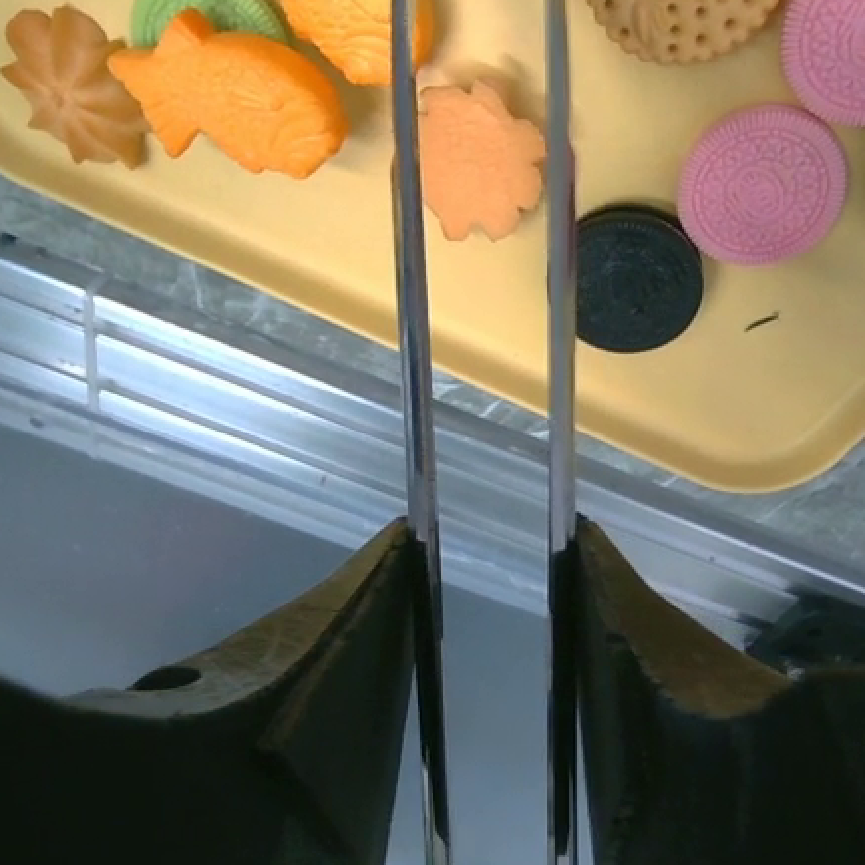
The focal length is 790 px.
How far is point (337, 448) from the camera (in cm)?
31.3
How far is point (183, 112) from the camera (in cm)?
20.4
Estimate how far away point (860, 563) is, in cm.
31.5
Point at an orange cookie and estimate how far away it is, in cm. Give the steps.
Position in the image: (482, 156)
Opposite edges: (481, 82), (481, 227)
Size in the image = 227 - 82 = 145 px
Real size ≈ 3.9 cm
Depth = focal length · real size / size in the image = 790 · 3.9 / 145 = 21.2 cm
